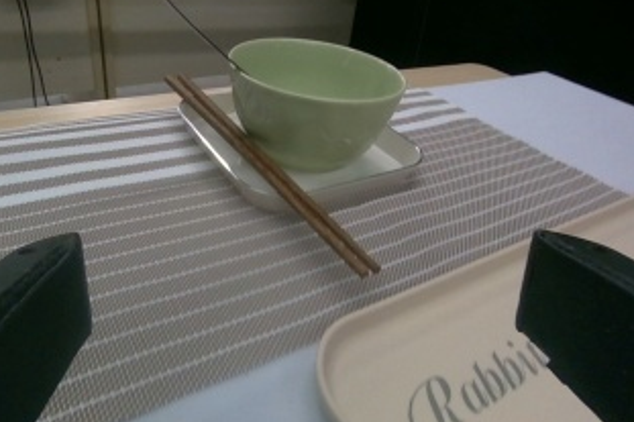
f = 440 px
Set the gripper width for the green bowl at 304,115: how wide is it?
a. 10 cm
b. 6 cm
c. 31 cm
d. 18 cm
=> a
